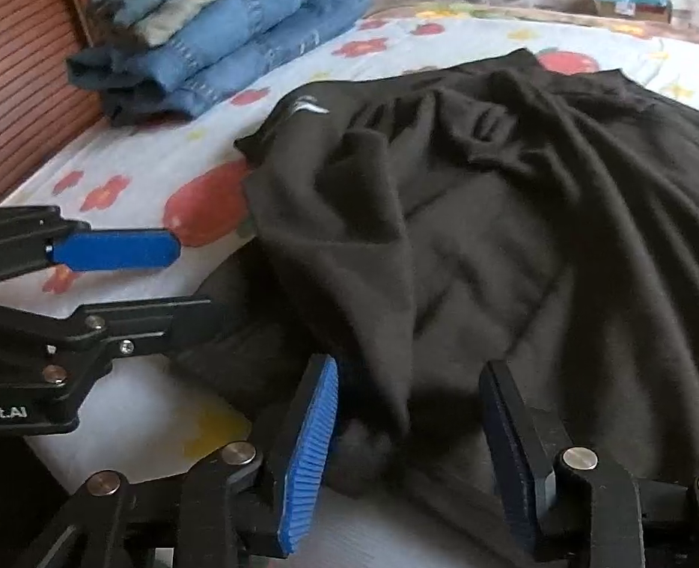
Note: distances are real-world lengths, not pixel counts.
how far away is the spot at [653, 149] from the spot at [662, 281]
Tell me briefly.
Around 9.7 cm, point to point.
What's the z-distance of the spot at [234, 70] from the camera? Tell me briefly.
34.8 cm from the camera.
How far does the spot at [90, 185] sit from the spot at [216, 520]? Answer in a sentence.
I get 32.5 cm.
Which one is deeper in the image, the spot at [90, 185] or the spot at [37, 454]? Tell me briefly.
Farther: the spot at [90, 185]
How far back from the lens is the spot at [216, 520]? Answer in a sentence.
It's about 6.5 cm away.
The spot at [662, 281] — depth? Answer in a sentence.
It's 13.7 cm away.
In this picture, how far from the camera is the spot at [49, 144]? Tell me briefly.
Estimated at 76.0 cm.
